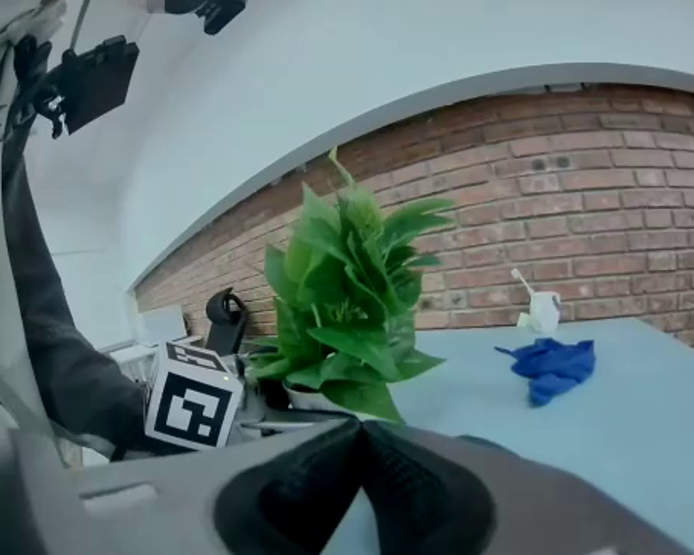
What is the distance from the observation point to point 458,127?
1.956 feet

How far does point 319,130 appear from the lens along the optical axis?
0.699m

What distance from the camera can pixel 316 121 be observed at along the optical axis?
2.306ft

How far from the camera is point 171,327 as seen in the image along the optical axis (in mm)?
1520

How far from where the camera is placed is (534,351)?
32.9cm

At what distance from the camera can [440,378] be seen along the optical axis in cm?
36.6

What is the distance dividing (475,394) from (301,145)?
0.850m

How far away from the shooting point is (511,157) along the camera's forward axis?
52.8 cm

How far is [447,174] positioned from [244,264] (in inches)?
40.24

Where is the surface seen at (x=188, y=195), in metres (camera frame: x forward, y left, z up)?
(1.230, 0.947, 0.505)

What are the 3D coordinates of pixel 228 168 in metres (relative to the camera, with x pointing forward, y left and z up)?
(0.982, 0.550, 0.512)

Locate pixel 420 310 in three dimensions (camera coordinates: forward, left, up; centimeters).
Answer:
(70.0, -23.2, -10.2)

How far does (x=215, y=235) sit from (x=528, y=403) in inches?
61.63

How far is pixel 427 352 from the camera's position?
0.499 m

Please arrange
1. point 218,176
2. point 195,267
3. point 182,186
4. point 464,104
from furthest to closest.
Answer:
point 195,267 > point 182,186 > point 218,176 > point 464,104

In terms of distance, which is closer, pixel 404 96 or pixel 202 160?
pixel 404 96

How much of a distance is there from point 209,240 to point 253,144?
2.462ft

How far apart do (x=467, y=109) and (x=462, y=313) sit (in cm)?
62.5

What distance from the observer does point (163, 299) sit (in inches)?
80.39

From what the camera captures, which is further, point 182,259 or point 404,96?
point 182,259

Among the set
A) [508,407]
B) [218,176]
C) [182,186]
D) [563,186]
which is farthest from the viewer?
[182,186]

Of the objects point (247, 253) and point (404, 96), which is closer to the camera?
point (404, 96)

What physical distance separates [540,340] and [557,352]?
0.102m
